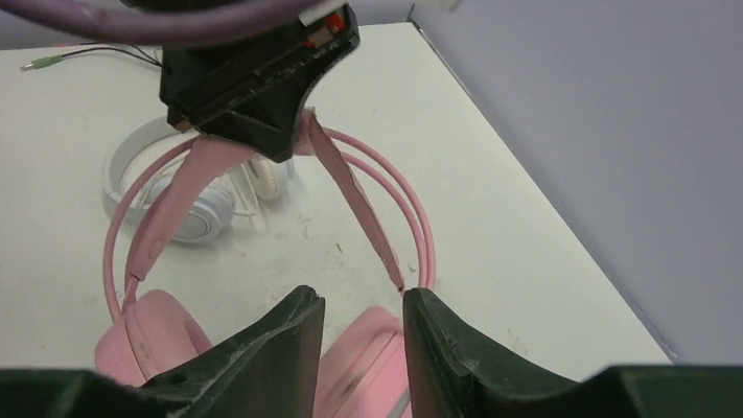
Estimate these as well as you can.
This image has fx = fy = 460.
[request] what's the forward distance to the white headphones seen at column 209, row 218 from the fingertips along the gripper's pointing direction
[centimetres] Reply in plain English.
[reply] The fingertips would draw even with the white headphones seen at column 209, row 218 after a forward move of 22.6 cm.
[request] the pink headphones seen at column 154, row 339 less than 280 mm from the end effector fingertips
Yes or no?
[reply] yes
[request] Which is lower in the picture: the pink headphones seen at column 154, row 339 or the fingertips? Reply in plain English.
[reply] The pink headphones seen at column 154, row 339 is lower in the picture.
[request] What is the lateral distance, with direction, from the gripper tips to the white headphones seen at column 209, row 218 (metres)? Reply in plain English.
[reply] The TCP must translate sideways to align with the white headphones seen at column 209, row 218, by 0.157 m left.
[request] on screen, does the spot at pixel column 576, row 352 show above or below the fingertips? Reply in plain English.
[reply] The spot at pixel column 576, row 352 appears below the fingertips in the picture.
